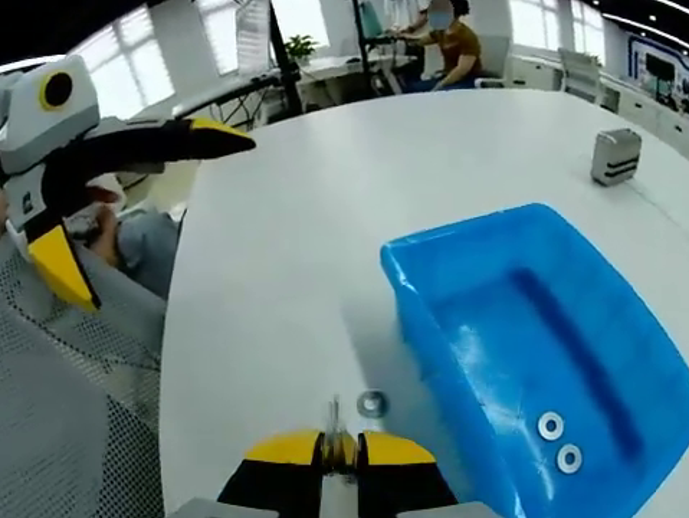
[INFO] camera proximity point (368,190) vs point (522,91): point (368,190)
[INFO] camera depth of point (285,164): 40.5 centimeters
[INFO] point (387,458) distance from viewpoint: 7.6 centimeters
